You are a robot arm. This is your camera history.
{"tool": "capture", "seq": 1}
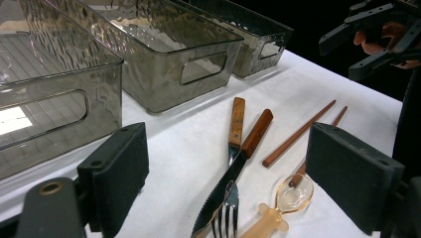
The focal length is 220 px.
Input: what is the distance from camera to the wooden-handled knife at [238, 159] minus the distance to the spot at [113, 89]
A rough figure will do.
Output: About 3 centimetres further away.
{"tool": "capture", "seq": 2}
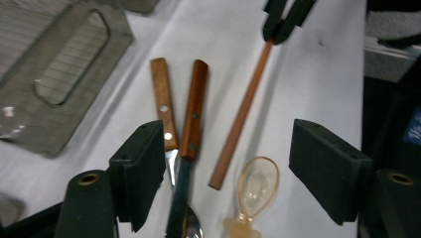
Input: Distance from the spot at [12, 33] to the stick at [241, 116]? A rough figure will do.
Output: My estimate is 28 centimetres.
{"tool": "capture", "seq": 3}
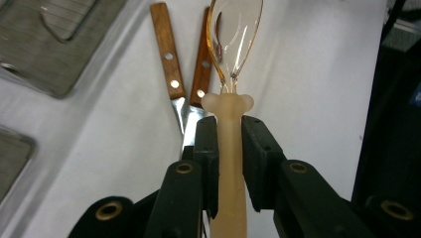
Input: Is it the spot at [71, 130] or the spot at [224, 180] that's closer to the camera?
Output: The spot at [224, 180] is in front.
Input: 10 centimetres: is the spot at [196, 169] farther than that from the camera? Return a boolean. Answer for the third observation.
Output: False
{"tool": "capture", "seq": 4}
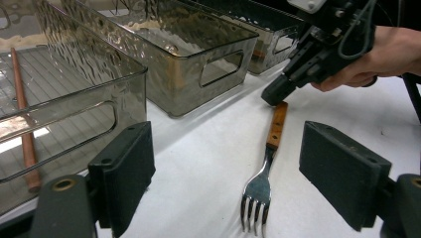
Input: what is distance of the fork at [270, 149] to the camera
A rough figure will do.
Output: About 22 centimetres.
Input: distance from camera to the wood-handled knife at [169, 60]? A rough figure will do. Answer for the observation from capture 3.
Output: Roughly 18 centimetres.
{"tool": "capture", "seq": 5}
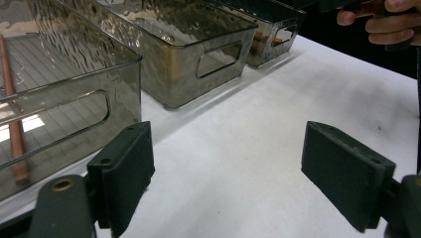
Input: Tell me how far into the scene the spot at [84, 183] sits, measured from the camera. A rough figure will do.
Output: The spot at [84, 183] sits about 6 centimetres away.
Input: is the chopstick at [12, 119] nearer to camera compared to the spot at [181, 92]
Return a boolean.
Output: True
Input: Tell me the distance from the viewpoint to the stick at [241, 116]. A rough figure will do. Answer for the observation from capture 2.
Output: The camera is 14 centimetres from the stick at [241, 116].
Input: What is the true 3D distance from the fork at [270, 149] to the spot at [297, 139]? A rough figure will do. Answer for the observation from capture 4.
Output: The distance is about 5 centimetres.
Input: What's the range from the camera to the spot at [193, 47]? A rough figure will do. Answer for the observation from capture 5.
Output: The camera is 21 centimetres from the spot at [193, 47].
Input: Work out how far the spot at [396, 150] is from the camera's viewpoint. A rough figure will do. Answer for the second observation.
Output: Depth: 21 centimetres.
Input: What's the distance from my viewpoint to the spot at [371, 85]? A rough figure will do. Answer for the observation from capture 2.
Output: That's 28 centimetres.
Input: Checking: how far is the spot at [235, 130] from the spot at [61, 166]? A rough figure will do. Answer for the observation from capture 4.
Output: It comes to 17 centimetres.
